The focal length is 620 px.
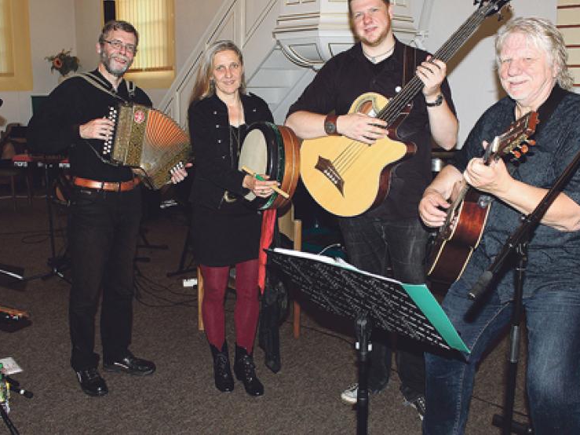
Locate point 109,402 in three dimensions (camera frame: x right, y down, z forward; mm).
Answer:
(-943, 966, 3244)

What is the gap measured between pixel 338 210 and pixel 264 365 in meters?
1.23

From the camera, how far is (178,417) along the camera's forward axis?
10.1ft

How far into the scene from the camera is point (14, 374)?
3.56m

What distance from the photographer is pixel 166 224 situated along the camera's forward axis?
7.51m

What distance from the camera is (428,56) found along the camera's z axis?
2.79 meters

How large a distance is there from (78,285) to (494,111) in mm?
2193

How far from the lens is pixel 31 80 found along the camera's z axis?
36.1 feet

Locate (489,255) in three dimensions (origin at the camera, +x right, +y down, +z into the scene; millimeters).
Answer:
(694, 133, 2154)

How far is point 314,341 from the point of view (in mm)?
4054

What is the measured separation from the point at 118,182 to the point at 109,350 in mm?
1023

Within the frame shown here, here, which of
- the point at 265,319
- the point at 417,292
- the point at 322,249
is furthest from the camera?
the point at 322,249

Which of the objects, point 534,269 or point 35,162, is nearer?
point 534,269

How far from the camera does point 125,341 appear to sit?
3570mm

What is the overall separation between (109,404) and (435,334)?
82.0 inches

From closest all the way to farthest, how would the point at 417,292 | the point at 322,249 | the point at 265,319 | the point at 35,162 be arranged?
the point at 417,292 < the point at 265,319 < the point at 322,249 < the point at 35,162

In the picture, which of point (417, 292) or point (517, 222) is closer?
point (417, 292)

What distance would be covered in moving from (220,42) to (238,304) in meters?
1.37

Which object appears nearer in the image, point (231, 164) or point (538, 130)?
point (538, 130)

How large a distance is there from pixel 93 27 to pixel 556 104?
10.6m

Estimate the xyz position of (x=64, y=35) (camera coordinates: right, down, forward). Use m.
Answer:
(-4.15, -3.34, 11.43)

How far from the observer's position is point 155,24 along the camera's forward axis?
33.5 ft

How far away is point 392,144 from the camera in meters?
2.69
